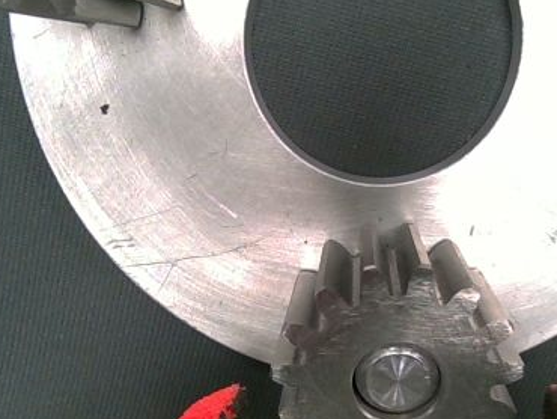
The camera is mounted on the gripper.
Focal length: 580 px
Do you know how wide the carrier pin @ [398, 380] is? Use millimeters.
14 millimeters
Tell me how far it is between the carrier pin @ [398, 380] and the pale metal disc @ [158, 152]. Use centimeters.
6.4 centimeters
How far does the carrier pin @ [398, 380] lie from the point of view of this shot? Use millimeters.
95 millimeters
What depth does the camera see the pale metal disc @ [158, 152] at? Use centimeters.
11.4 centimeters
